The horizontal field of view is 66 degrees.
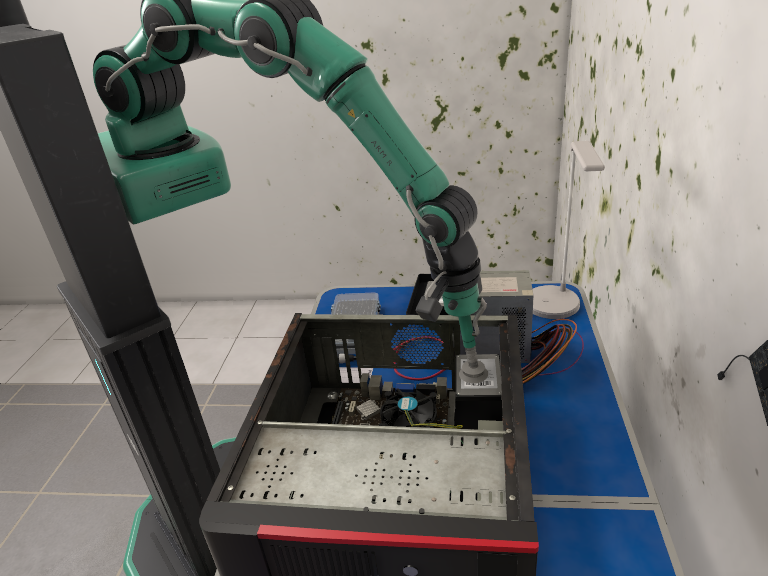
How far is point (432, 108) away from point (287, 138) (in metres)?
0.577

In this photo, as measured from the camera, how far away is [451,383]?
106.7cm

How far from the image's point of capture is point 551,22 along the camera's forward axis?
6.515ft

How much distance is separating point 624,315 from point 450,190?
0.820m

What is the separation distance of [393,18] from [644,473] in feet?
5.628

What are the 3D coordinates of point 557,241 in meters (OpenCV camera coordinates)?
(0.694, -0.186, 2.343)

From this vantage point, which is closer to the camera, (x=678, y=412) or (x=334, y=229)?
(x=678, y=412)

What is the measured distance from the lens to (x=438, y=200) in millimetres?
739

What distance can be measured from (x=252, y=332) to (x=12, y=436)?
36.58 inches

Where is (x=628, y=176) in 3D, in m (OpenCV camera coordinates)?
(0.557, -0.254, 1.335)

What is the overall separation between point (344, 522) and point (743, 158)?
698 mm

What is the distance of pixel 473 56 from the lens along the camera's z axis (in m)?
2.068

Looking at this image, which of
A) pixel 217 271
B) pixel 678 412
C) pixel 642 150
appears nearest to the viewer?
pixel 678 412

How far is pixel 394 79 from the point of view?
2137 millimetres

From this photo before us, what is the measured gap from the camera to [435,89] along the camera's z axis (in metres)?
2.141

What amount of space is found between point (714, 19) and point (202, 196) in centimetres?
82.7

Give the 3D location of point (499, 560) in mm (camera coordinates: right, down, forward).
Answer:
(119, 281, 604)

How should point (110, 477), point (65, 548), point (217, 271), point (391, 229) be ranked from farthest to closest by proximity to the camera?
point (217, 271), point (391, 229), point (110, 477), point (65, 548)

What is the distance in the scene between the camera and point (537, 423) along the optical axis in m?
0.964

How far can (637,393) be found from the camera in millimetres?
1301

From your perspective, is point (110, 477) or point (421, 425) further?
point (110, 477)

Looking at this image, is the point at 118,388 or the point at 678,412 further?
the point at 678,412

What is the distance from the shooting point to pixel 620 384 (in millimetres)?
1442
